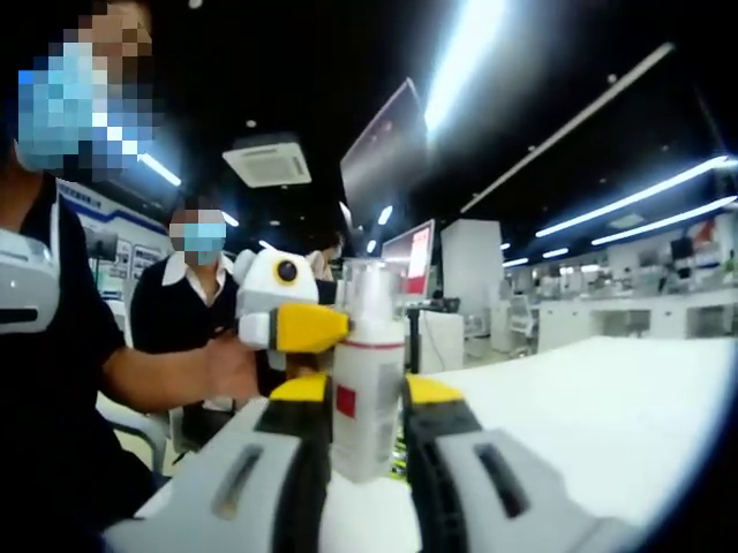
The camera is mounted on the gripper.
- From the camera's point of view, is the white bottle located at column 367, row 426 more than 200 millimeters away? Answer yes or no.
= no
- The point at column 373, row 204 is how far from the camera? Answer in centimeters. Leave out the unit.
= 92.3
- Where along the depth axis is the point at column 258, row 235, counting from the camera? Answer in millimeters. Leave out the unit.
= 5463
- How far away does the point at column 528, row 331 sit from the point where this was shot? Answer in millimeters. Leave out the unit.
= 2686
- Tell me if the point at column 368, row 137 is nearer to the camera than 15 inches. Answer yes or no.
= no
